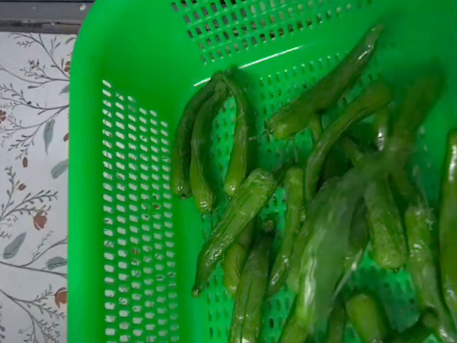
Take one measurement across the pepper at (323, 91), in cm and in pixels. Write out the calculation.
Real size ≈ 9.1 cm
Edges: (273, 137), (376, 45)
Apparent size = √((376 - 273)² + (137 - 45)²) = 138 px
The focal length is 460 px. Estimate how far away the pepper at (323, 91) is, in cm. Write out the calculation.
Distance = focal length · real size / apparent size = 460 · 9.1 / 138 = 30.3 cm
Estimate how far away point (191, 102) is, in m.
0.365
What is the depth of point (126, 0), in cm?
30.9
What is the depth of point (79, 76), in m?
0.306
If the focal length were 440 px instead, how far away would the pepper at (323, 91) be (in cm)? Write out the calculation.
Distance = focal length · real size / apparent size = 440 · 9.1 / 138 = 29.0 cm
